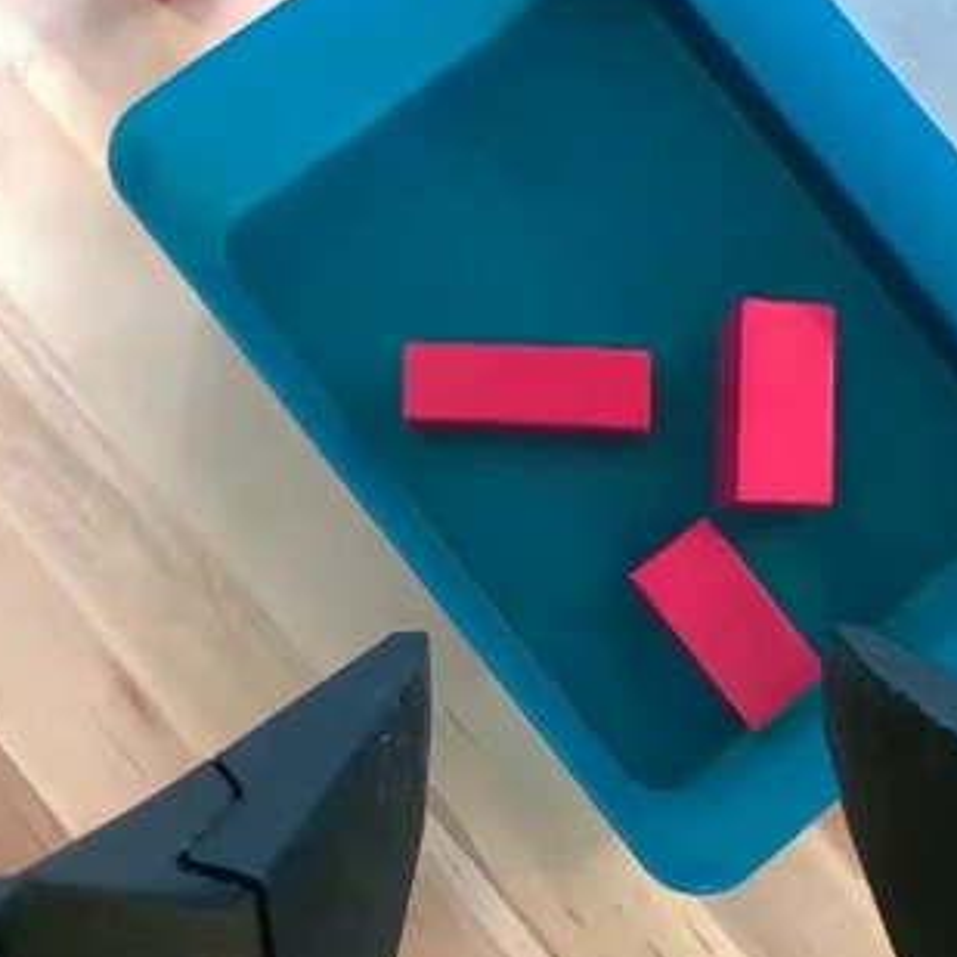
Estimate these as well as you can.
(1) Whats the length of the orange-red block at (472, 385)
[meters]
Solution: 0.076 meters, roughly.
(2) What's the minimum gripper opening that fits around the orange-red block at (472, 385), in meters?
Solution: Somewhere near 0.025 meters.
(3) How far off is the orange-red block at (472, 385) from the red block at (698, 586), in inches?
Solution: Straight line: 3.6 inches.
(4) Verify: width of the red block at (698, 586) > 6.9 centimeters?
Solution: no
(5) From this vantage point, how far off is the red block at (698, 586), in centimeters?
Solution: About 30.7 centimeters from the camera.
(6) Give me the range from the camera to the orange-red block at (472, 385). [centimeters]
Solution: 30.6 centimeters from the camera.
